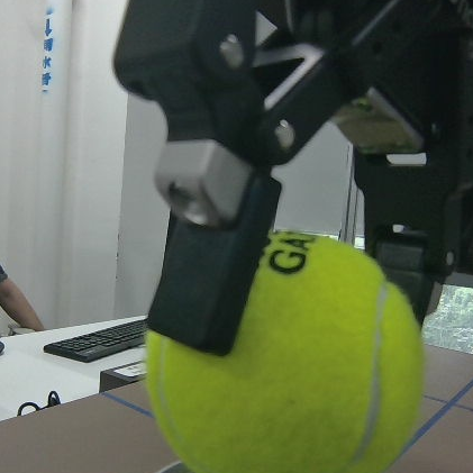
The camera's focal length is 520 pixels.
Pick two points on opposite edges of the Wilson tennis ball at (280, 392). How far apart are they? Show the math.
True size ~ 9.8 cm
Opposite edges: (188, 467), (401, 294)
Size in the image = sqrt((401 - 188)**2 + (467 - 294)**2) = 274 px
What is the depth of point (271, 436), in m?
0.17
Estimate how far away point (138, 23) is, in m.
0.14
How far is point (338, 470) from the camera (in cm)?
17.8
